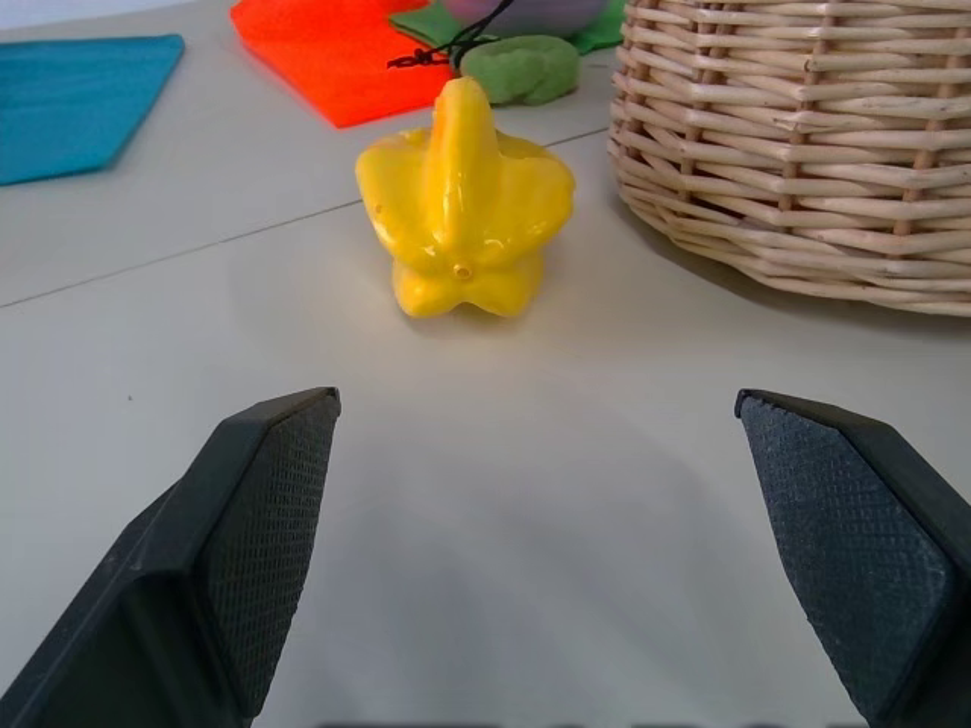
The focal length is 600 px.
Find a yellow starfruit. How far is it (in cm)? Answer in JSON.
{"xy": [466, 200], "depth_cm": 17.3}
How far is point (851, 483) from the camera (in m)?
0.072
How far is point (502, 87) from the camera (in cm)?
32.5
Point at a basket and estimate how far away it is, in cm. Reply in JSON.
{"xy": [791, 137], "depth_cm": 16.9}
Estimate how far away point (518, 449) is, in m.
0.156
